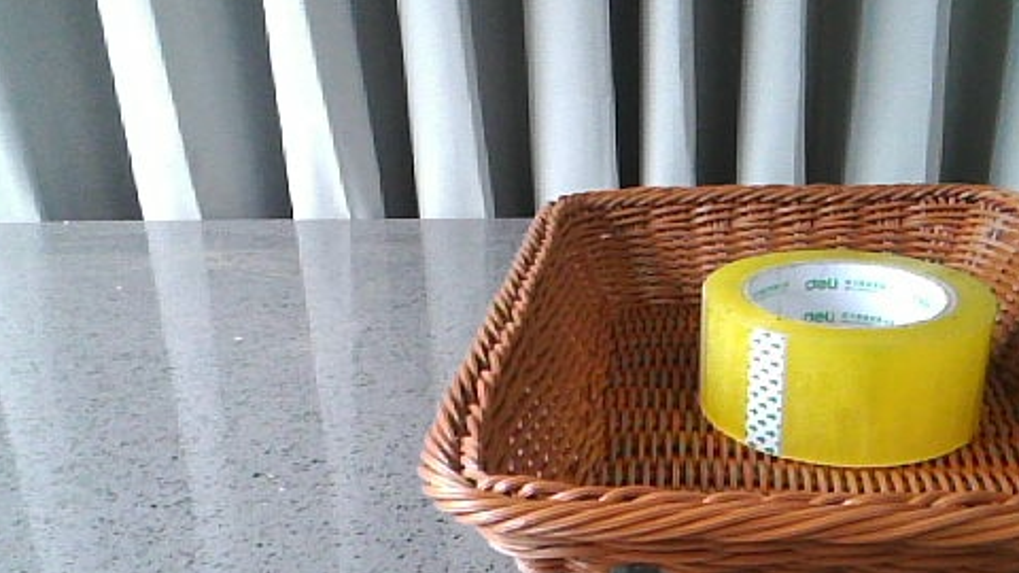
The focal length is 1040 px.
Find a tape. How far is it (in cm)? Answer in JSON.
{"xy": [845, 357], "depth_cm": 36.6}
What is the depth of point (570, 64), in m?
0.73
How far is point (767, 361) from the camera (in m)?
0.38
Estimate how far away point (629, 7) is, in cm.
73.3
